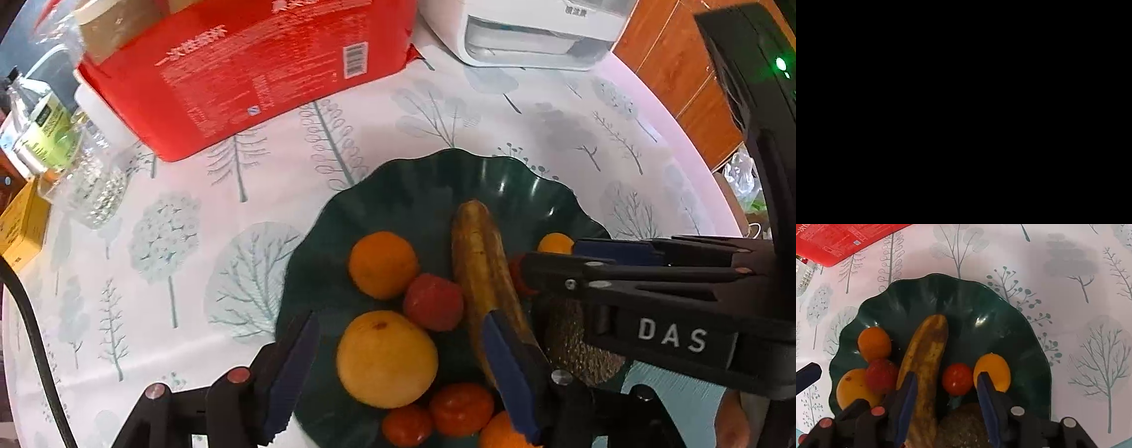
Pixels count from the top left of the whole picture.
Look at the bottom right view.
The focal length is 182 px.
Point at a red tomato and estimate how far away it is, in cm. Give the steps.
Location: (957, 379)
Opposite edges: (956, 363), (958, 396)
Size in pixels = sqrt((958 - 956)**2 + (396 - 363)**2) = 33 px
Physical size ~ 2.9 cm
Depth = focal length * physical size / size in pixels = 182 * 2.9 / 33 = 16.0 cm
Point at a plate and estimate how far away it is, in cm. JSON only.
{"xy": [976, 303], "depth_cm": 16.1}
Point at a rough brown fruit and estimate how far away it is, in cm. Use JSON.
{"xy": [967, 445], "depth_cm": 10.1}
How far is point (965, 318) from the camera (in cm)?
16.9
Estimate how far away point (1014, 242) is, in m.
0.188
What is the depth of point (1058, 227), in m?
0.175
